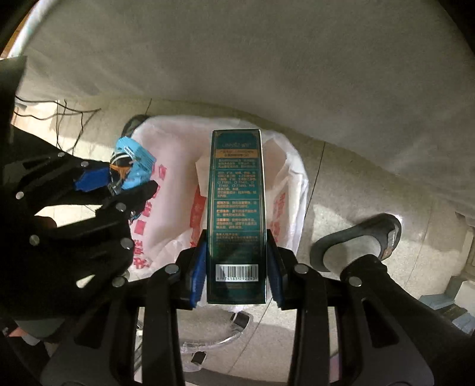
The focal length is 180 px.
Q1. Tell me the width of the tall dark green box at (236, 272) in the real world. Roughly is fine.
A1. 3 centimetres

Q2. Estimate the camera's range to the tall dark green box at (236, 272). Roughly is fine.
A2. 10 centimetres

